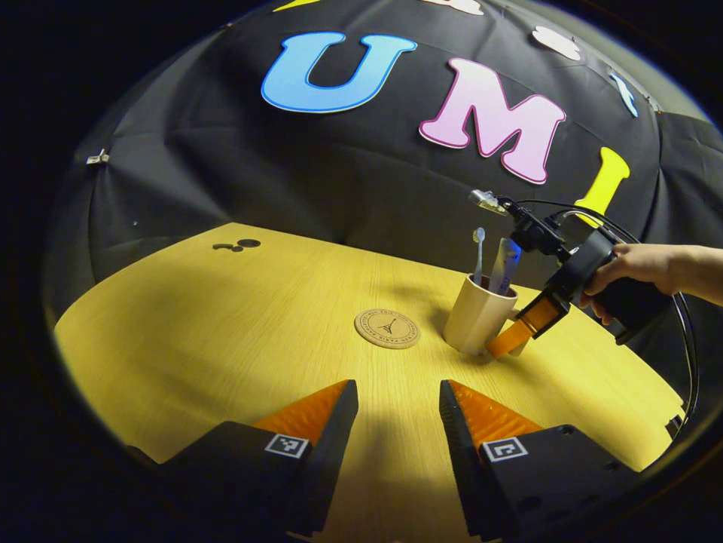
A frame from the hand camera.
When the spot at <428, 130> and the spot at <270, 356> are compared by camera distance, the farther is the spot at <428, 130>.
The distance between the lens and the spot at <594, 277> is 6 in.
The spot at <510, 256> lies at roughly 10 in from the camera.
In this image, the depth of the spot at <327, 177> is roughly 20 in.
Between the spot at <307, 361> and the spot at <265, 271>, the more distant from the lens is the spot at <265, 271>.
